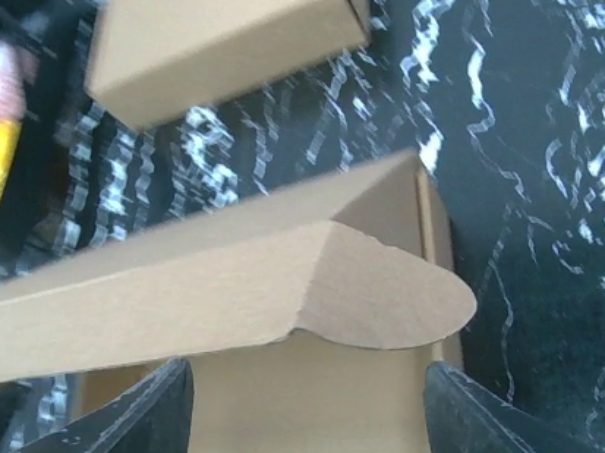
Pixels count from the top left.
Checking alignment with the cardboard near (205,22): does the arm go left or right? Left.
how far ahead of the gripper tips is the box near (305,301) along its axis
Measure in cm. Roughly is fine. Close to 2 centimeters.
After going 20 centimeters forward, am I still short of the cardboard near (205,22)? yes
